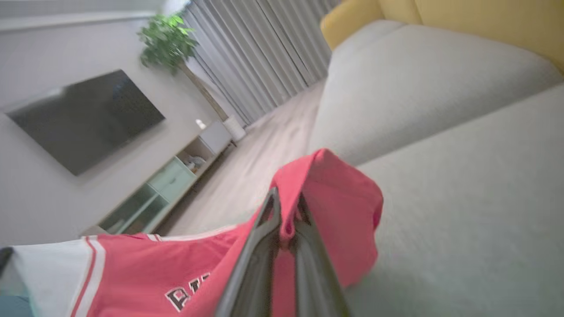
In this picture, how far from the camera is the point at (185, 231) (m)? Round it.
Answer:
1.80m
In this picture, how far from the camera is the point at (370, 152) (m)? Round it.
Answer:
0.52m
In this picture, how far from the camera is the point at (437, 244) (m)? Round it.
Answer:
0.20m
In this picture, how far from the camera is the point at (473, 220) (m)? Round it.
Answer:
0.20m
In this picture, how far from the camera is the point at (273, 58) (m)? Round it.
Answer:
3.35m
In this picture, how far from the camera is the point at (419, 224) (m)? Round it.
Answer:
0.23m
